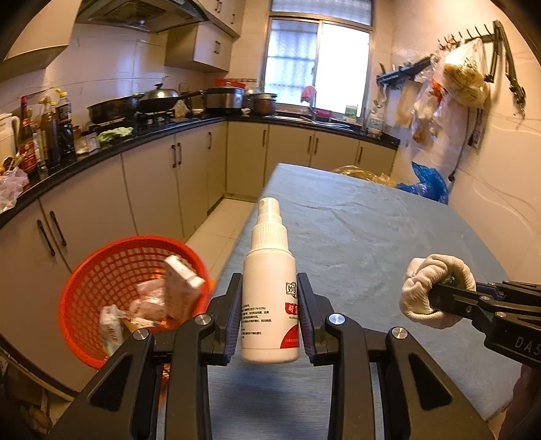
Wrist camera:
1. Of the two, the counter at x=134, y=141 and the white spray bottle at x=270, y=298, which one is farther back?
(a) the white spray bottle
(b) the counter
b
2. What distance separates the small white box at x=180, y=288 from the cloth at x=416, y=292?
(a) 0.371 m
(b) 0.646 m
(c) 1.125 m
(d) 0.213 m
d
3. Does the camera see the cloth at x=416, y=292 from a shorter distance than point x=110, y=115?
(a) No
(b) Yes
b
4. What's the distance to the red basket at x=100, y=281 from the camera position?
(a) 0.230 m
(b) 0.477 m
a
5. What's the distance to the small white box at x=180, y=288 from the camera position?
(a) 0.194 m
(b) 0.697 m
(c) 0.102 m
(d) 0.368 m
a
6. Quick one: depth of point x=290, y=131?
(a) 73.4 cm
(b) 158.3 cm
b
